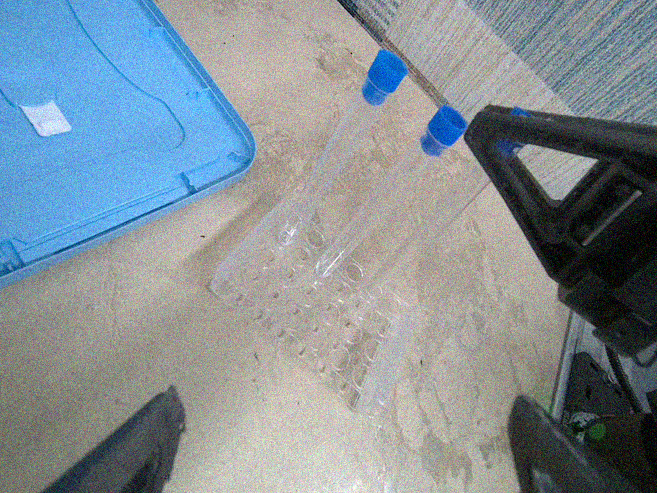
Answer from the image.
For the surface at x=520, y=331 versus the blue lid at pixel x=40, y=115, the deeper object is the surface at x=520, y=331.
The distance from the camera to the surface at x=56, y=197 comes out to 0.219 m.
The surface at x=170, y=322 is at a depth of 0.222 m.
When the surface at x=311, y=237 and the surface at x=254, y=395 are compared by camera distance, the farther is the surface at x=311, y=237.
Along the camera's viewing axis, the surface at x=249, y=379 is 0.226 m out.
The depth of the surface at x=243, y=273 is 0.253 m.
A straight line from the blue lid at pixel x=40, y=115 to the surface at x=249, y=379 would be 0.221 m long.
